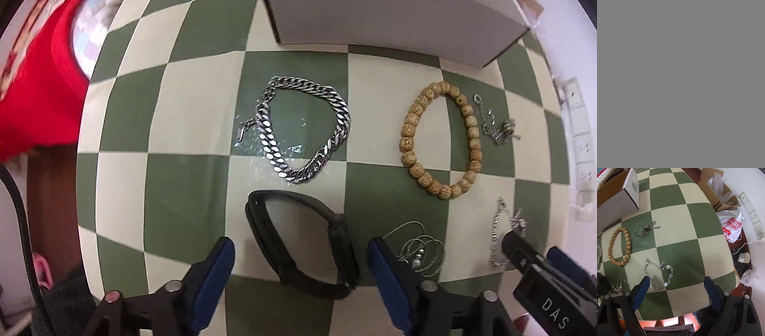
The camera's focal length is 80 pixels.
depth at the red-printed plastic bag at (731, 226) (millimeters): 430
the cup at (744, 256) distance from viewpoint (millimeters): 490
measured depth of point (644, 227) (millimeters): 133
sensor-to-point (710, 214) distance (millimeters): 147
